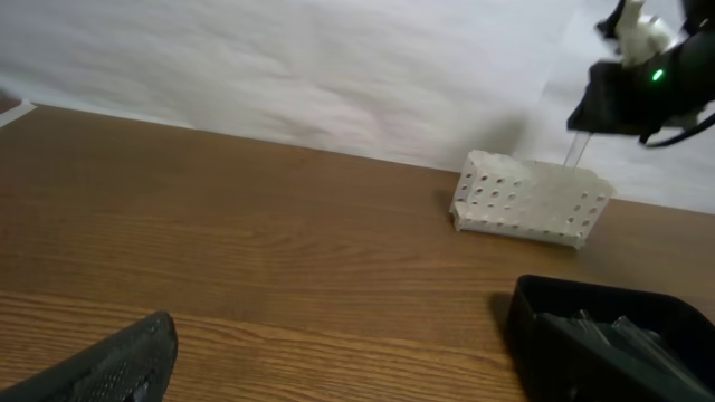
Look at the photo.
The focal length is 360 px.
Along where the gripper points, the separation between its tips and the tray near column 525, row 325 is seventeen centimetres.
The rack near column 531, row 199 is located forty-four centimetres from the end effector's fingertips.
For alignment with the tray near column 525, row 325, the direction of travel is right.
